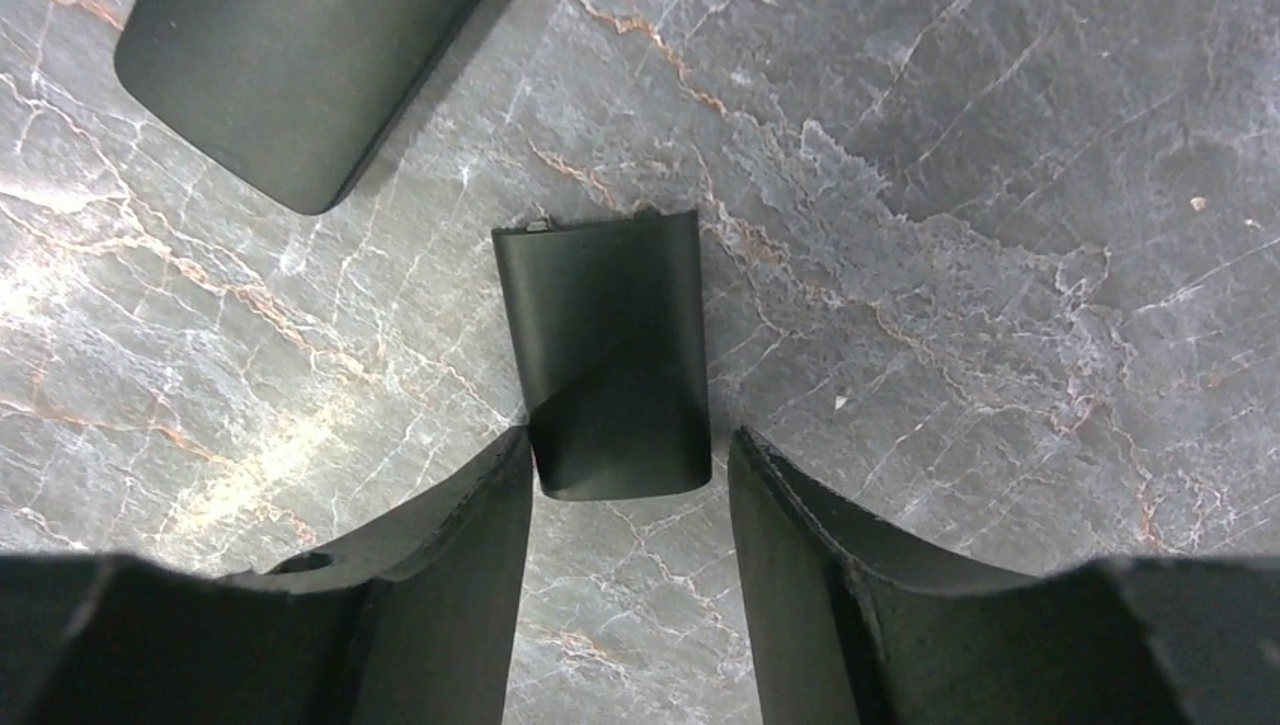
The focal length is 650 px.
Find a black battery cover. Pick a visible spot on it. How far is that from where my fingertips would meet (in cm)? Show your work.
Where the fingertips would meet: at (629, 438), depth ≈ 15.0 cm
Black battery cover: at (612, 355), depth ≈ 13.0 cm
Ahead = object depth − fingertip depth = 13.0 − 15.0 = -2.0 cm
Right of the fingertips ≈ -0.3 cm
Down from the fingertips ≈ -1.9 cm
Straight-line distance = √(ahead² + right² + down²) = √((-2.0)² + (-0.3)² + (-1.9)²) = 2.8 cm
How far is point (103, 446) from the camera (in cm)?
15.5
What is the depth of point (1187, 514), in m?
0.162
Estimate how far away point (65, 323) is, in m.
0.138
